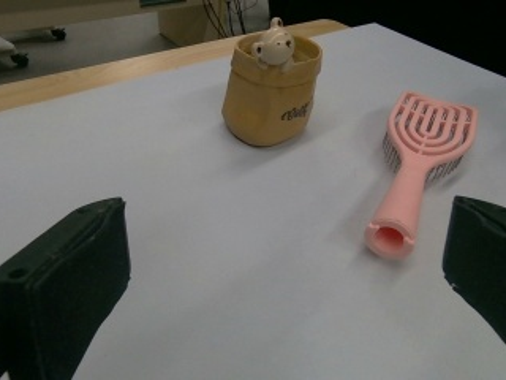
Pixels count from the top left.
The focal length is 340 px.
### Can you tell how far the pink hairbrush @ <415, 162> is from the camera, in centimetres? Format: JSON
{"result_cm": 28.0}

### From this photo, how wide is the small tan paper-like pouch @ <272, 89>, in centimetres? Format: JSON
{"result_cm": 7.4}

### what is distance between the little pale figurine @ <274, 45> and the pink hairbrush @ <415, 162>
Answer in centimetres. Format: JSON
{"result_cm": 14.7}

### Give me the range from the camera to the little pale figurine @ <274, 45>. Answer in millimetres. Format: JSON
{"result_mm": 246}

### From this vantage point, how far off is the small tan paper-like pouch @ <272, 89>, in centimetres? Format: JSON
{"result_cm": 27.6}

